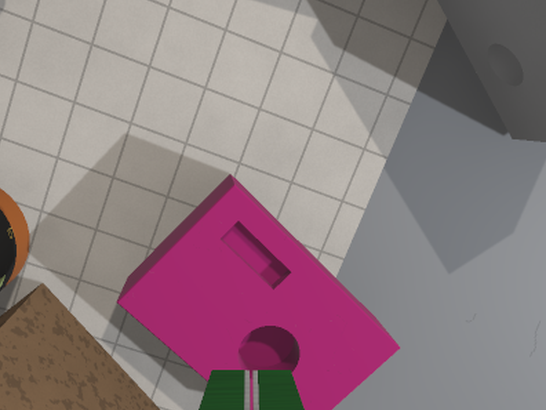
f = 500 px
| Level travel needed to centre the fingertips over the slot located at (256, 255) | 2.7 cm |
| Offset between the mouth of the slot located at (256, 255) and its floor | 0.5 cm |
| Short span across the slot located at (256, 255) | 0.9 cm |
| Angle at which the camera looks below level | 77 deg |
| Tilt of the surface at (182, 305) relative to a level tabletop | 0 deg |
